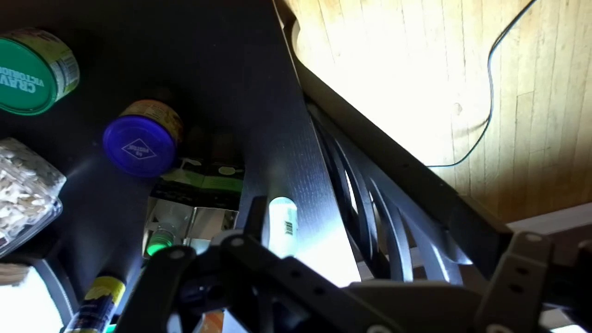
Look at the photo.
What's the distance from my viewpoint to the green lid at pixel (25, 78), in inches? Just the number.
15.0
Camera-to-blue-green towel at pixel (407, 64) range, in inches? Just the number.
blue-green towel not visible
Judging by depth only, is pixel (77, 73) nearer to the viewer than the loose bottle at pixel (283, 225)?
yes
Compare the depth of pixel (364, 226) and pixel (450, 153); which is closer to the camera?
pixel (364, 226)
